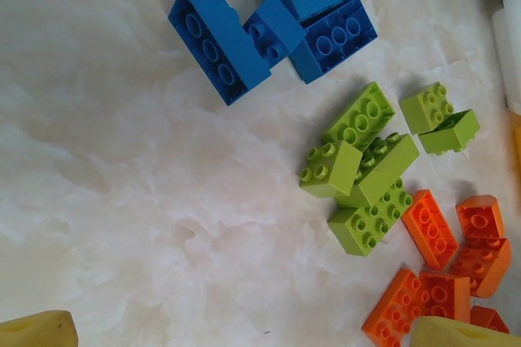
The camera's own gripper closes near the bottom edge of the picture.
nearest fingertip candidate the blue brick located at (276, 32) vs the lime green brick located at (363, 119): The blue brick
Up/down (gripper camera) from the tool axis to the blue lego located at (207, 25): Up
the blue lego located at (207, 25) distance along gripper axis: 134 mm
side shift to align with the blue lego located at (207, 25): Left: 20 mm
